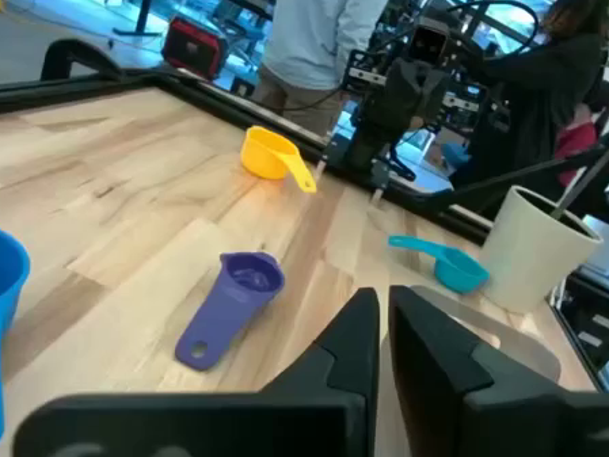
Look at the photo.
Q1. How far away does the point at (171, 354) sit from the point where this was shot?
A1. 301 millimeters

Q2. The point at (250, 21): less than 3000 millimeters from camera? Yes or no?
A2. No

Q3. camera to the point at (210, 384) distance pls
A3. 293 millimeters

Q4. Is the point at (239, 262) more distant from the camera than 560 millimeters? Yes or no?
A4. No

